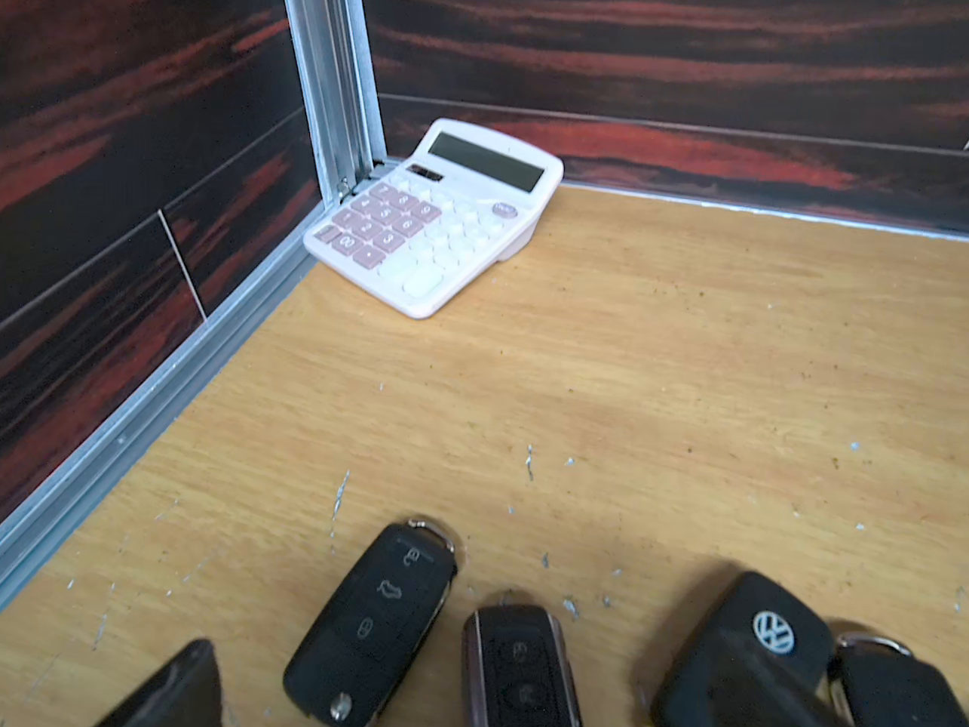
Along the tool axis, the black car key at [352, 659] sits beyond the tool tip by 5 centimetres.
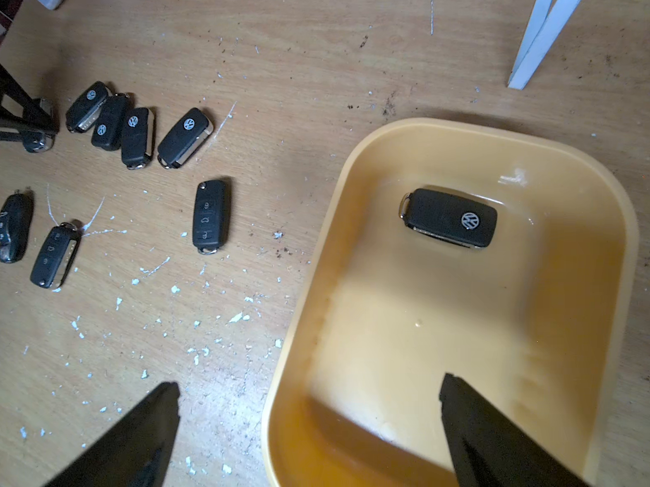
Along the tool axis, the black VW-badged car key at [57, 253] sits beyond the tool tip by 20 centimetres.
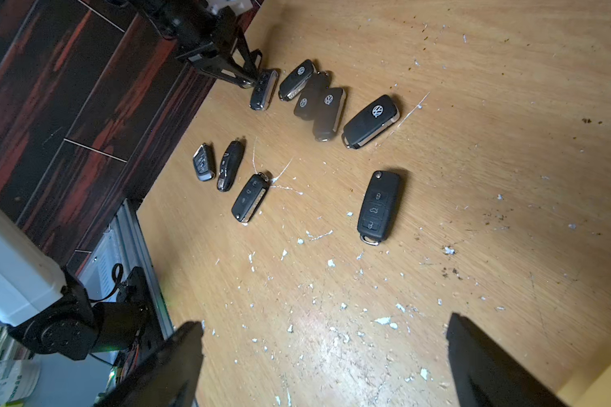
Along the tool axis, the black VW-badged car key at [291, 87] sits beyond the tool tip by 36 centimetres.
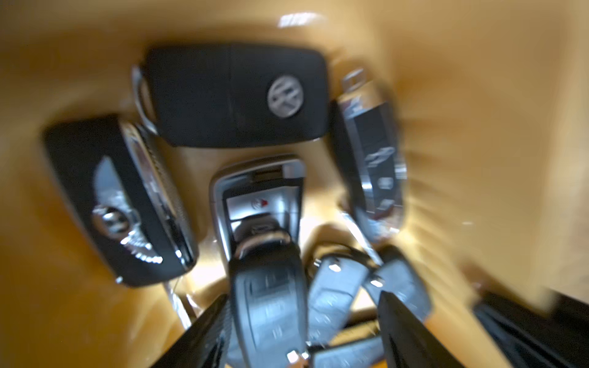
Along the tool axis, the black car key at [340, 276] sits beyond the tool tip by 2 centimetres.
